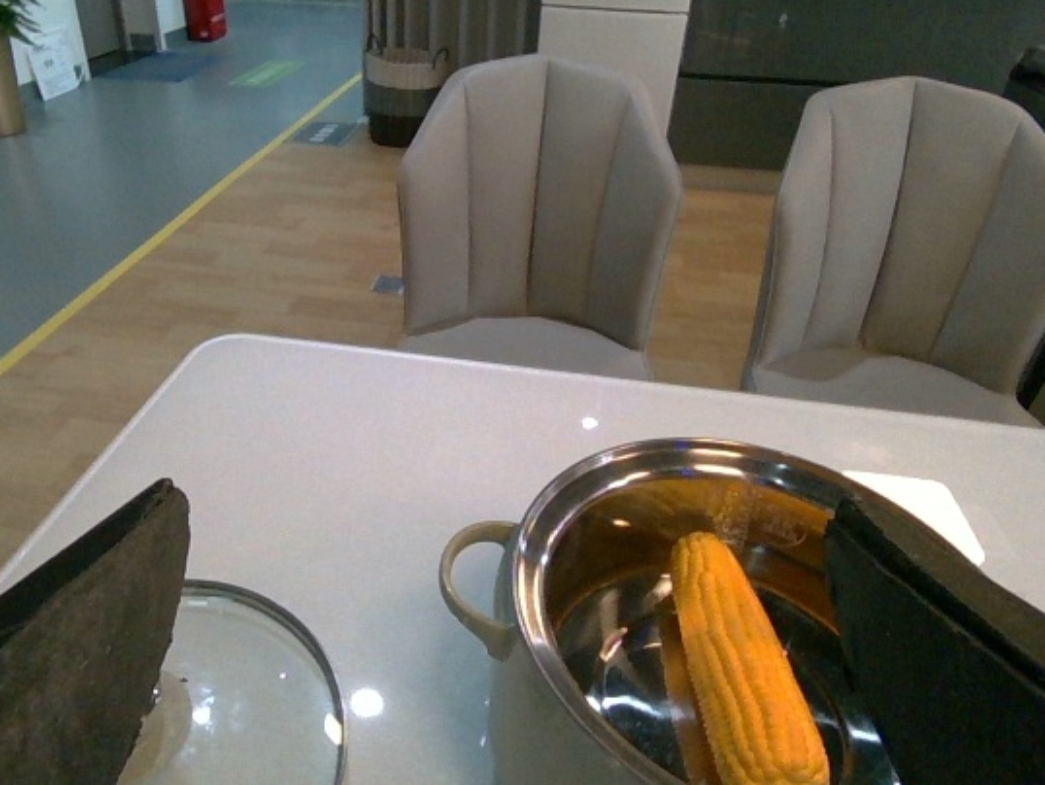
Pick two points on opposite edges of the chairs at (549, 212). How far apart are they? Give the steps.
Real span ≈ 46.0 cm
Edge pixels: (399, 194), (671, 227)
Span in pixels = √((671 − 399)² + (227 − 194)²) = 274 px
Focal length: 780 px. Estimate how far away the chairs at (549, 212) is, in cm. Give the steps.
Depth = focal length × real span ÷ span in pixels = 780 × 46.0 ÷ 274 = 130.9 cm
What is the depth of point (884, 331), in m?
1.393
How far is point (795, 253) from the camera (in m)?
1.274
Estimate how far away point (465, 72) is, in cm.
136.9
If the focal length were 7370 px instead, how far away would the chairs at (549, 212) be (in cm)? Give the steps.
Depth = focal length × real span ÷ span in pixels = 7370 × 46.0 ÷ 274 = 1237.3 cm
